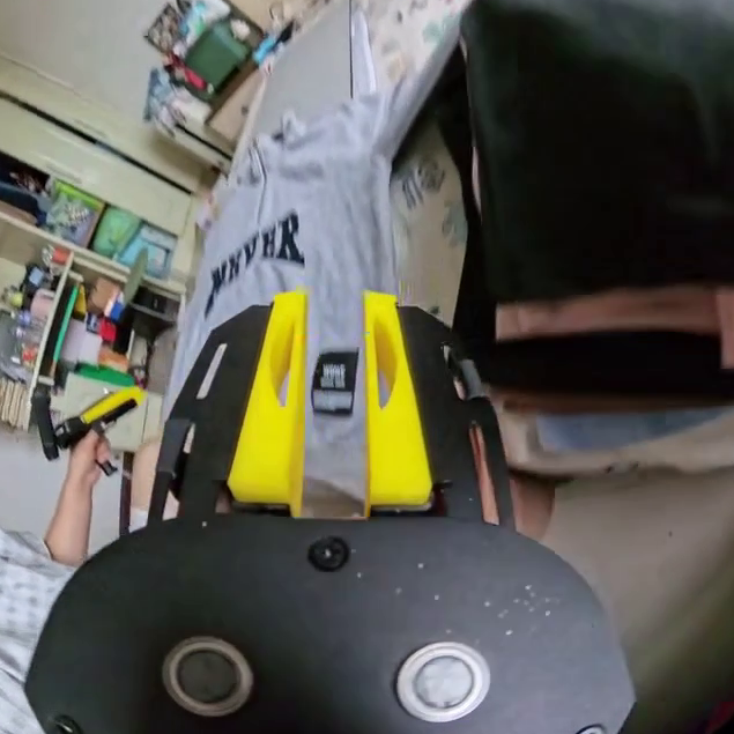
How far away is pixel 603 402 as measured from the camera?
0.19 m

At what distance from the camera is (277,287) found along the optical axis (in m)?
0.47

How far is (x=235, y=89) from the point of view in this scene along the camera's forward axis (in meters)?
1.29

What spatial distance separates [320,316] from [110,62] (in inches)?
111.67

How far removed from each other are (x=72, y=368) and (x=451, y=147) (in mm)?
2573

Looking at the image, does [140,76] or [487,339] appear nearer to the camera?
[487,339]

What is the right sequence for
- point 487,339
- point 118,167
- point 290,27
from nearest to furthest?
1. point 487,339
2. point 290,27
3. point 118,167

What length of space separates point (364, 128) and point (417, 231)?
261 millimetres

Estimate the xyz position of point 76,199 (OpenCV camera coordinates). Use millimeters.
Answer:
(-2080, -1102, 1524)

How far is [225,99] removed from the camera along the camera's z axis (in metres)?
1.35

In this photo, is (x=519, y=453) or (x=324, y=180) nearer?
(x=519, y=453)

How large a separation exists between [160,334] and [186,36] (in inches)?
84.85

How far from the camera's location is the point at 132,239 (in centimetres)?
193.4

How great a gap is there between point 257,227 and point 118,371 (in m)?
2.19

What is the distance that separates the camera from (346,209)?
16.69 inches

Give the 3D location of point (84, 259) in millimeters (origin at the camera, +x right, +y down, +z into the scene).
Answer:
(-1913, -644, 1603)

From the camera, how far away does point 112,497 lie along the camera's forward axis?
7.095 ft

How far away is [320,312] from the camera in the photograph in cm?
41.1

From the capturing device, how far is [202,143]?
5.504ft

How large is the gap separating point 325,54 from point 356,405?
3.198 feet

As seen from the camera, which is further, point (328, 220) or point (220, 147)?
point (220, 147)

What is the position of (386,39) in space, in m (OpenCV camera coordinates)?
(0.066, -0.715, 0.487)

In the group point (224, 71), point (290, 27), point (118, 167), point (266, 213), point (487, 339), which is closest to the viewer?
point (487, 339)
